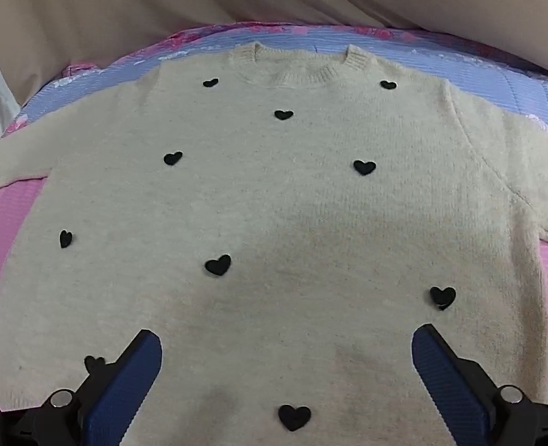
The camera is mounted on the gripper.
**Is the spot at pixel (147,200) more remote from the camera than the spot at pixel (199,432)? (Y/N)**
Y.

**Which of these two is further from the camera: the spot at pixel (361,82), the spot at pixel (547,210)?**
The spot at pixel (361,82), by depth.

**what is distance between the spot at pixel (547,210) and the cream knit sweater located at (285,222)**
My estimate is 25.3 cm.

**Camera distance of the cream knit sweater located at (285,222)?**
I'd estimate 25.2 cm.

